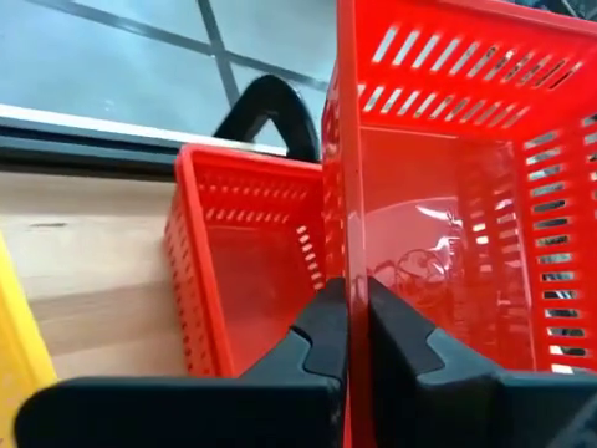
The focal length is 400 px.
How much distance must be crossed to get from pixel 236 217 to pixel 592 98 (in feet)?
0.635

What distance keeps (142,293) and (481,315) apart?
0.568 feet

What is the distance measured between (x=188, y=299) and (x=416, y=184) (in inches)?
4.85

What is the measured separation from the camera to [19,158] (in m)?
0.213

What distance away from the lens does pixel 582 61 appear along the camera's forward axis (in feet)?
0.543

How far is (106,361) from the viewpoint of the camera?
0.194 meters

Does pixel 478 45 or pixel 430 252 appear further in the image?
pixel 430 252

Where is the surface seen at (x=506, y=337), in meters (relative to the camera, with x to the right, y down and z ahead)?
(0.097, 0.053, 0.181)

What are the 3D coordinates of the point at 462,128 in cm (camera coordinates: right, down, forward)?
(8.3, -4.8, 20.1)

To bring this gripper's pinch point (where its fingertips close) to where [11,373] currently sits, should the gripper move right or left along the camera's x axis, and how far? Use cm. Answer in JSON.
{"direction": "left", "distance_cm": 10.2}

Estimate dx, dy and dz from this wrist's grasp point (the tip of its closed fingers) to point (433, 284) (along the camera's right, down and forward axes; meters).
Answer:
(0.046, 0.007, 0.071)

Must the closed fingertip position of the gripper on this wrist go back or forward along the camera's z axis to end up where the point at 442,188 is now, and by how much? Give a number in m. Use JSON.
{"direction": "forward", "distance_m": 0.086}

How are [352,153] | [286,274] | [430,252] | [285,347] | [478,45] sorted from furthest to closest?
[286,274], [430,252], [478,45], [352,153], [285,347]

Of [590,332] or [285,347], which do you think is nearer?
[285,347]

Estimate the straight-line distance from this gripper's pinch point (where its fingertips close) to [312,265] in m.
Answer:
0.171

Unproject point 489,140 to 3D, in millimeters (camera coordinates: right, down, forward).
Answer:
(101, -44, 208)

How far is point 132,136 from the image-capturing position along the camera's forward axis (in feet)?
0.826

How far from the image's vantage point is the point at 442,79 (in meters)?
0.173

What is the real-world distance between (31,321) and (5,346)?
13 mm

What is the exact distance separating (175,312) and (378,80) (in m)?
0.159

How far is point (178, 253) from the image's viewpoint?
8.15 inches

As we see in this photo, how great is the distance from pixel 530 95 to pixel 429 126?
0.047 meters

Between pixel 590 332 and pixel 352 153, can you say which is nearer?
pixel 352 153

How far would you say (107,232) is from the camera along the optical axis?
0.742 ft

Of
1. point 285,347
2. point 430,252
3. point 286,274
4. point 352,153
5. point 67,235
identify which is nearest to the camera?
point 285,347

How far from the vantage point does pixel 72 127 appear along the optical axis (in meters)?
0.232

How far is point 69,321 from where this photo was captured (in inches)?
7.64
